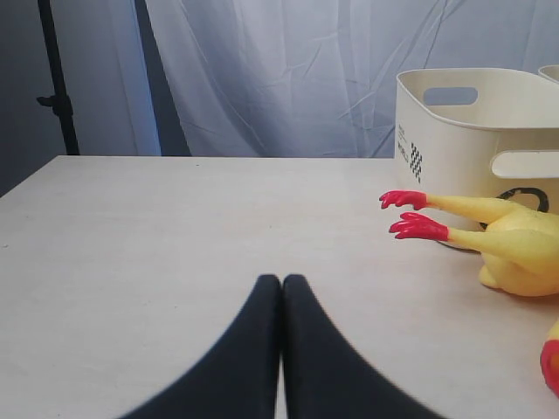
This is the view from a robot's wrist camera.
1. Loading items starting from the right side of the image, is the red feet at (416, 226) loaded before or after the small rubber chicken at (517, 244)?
after
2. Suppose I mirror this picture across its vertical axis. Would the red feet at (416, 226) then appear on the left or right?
left
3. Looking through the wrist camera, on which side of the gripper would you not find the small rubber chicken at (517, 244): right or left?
left
